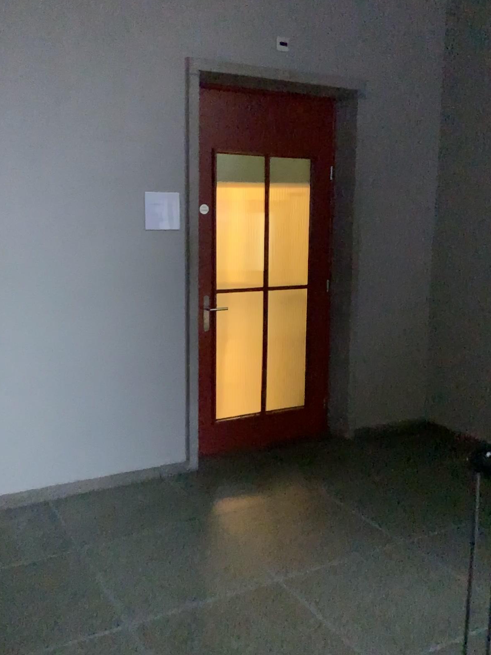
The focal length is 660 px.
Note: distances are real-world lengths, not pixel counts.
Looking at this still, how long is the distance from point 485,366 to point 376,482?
1.20 metres

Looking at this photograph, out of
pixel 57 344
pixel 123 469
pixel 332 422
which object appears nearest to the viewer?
pixel 57 344

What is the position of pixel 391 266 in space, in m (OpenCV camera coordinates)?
(1.04, -0.43, 4.74)

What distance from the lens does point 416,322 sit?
4.91 meters

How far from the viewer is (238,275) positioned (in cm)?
432

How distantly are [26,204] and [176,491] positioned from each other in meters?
1.79

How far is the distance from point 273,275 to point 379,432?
4.66 feet

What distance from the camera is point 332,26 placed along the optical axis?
165 inches

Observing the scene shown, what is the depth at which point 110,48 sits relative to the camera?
3.52 meters

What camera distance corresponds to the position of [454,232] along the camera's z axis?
469 centimetres

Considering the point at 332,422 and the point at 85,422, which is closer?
the point at 85,422

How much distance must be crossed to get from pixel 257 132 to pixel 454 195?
4.88 feet

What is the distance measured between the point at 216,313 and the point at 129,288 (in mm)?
705

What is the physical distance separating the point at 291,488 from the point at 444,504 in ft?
2.82

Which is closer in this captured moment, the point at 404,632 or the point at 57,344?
the point at 404,632

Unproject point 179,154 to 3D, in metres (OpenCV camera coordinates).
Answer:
(-0.38, -1.00, 3.82)

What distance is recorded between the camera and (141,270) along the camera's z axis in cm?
380

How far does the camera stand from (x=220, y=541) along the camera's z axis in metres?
3.25

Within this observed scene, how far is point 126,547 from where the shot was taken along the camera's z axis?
3164 mm

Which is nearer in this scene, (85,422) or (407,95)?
(85,422)

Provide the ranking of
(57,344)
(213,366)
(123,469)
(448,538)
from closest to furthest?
(448,538) → (57,344) → (123,469) → (213,366)

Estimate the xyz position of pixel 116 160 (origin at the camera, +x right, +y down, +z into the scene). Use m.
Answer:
(-0.71, -0.92, 3.64)

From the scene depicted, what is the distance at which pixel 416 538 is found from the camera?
3.29 metres
